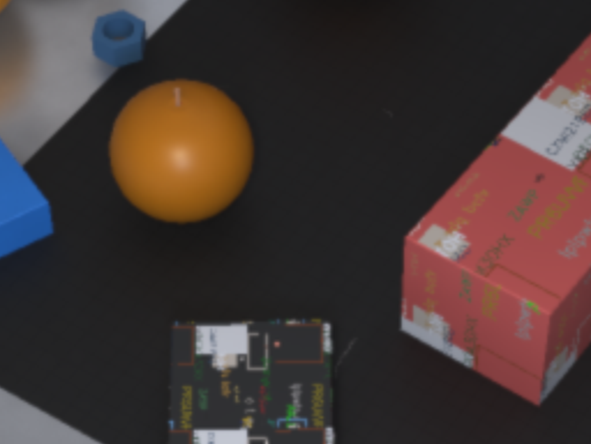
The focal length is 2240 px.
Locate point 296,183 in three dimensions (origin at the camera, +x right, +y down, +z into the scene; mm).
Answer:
(1, -19, 1112)

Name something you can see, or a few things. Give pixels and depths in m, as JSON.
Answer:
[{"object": "box", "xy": [578, 197], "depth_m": 1.014}]

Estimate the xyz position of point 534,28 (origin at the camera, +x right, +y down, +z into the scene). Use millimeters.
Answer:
(126, -101, 1182)

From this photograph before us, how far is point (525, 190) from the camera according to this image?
101.7 cm

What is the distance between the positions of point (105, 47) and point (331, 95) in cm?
12.0

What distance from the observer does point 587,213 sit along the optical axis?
1.008 meters

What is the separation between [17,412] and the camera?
102.4 centimetres

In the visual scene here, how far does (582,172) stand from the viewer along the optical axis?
102.4cm

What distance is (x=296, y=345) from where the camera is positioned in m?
1.009

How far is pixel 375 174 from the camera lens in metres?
1.116

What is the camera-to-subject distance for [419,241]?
3.275ft

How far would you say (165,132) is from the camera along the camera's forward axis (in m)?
1.052
